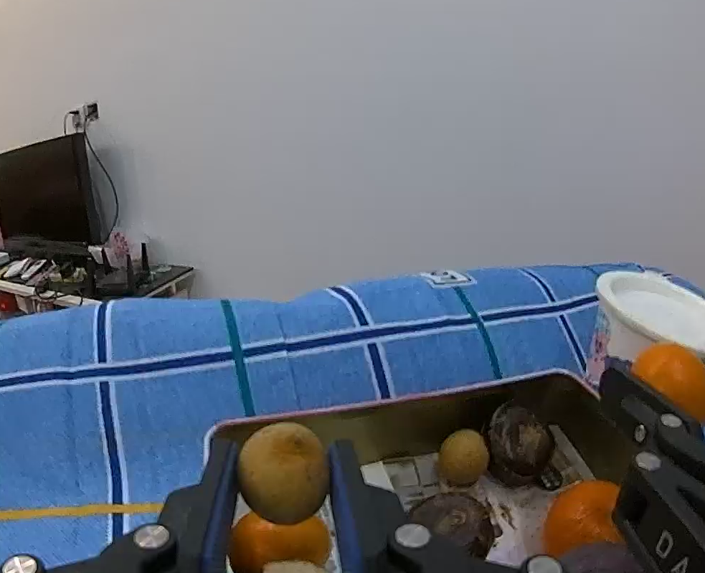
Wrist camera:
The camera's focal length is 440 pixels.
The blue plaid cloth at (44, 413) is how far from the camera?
19.0 centimetres
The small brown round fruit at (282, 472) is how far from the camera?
9.9 centimetres
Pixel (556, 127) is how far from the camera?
98.5 centimetres
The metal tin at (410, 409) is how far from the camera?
20.6 centimetres
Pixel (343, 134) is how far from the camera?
117.4 centimetres
